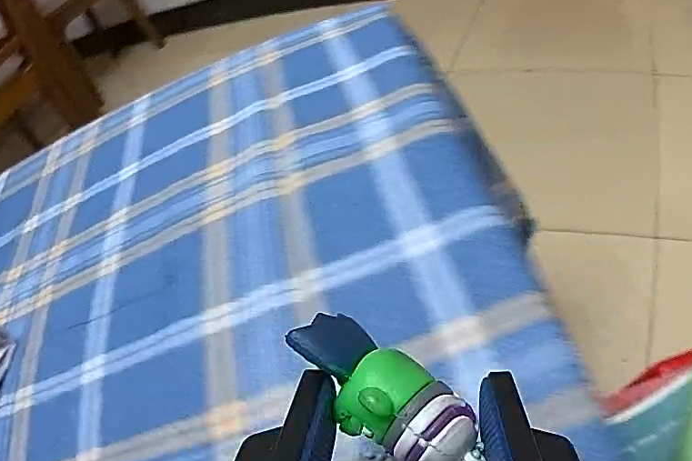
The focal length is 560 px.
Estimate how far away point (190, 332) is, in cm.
21.2
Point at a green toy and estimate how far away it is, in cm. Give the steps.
Position in the image: (391, 401)
Edge pixels: (363, 435), (413, 359)
Size in pixels = √((413 − 363)² + (435 − 359)²) = 91 px
True size ≈ 2.0 cm
Distance from the camera = focal length × true size ÷ size in pixels = 560 × 2.0 ÷ 91 = 12.3 cm
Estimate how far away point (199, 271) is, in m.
0.236
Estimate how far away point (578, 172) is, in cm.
100.3
